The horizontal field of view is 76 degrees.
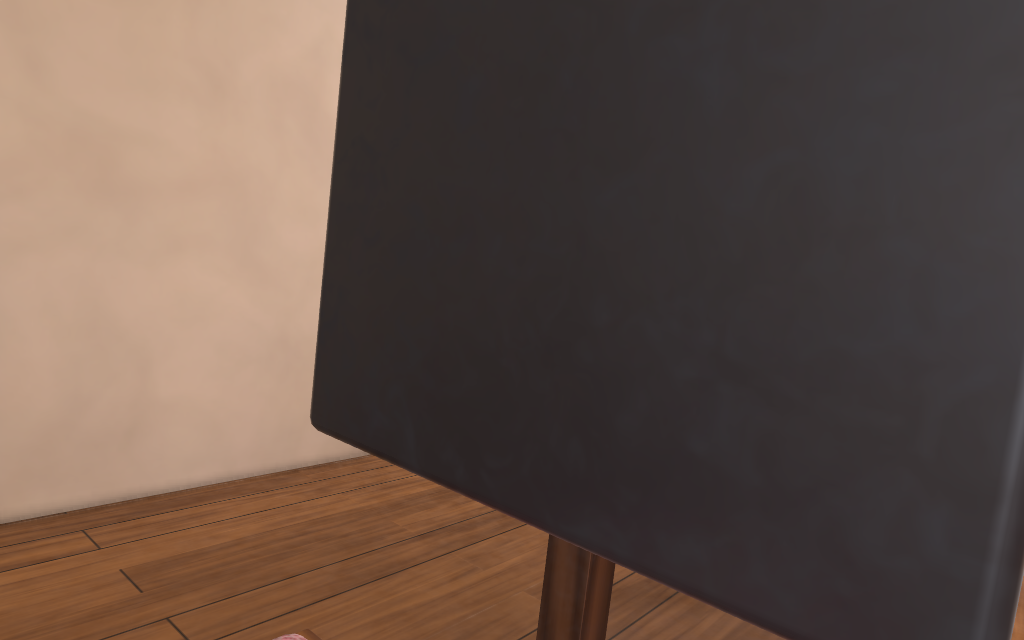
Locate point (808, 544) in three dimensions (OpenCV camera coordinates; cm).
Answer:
(12.5, 9.5, 27.5)

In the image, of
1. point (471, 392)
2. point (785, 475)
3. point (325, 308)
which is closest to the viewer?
point (785, 475)

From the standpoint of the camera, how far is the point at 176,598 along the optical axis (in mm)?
1424

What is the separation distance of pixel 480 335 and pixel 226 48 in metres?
1.905

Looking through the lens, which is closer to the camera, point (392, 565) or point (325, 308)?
point (325, 308)

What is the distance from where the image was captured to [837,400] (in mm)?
268

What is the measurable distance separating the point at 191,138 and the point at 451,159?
1.761 meters

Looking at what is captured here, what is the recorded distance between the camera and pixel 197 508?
1890 mm

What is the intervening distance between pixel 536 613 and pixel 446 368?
4.268ft

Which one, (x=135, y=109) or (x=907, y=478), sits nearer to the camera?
(x=907, y=478)

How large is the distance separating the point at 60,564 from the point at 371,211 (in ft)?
5.070

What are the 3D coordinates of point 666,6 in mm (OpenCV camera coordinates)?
(76, -154, 319)

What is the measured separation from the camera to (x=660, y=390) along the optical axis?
0.320 metres

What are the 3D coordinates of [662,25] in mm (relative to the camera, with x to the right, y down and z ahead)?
(74, -145, 320)

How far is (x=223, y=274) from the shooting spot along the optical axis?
6.581 ft

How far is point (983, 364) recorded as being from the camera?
237 mm

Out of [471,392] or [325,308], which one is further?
[325,308]

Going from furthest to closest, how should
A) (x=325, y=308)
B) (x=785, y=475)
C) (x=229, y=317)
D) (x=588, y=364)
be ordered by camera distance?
1. (x=229, y=317)
2. (x=325, y=308)
3. (x=588, y=364)
4. (x=785, y=475)

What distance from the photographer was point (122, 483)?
6.138 feet

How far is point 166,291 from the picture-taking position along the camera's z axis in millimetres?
1886

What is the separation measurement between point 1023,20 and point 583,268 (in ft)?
0.661

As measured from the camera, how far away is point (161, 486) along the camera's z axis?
195.6cm

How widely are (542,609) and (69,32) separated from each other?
1.755 meters
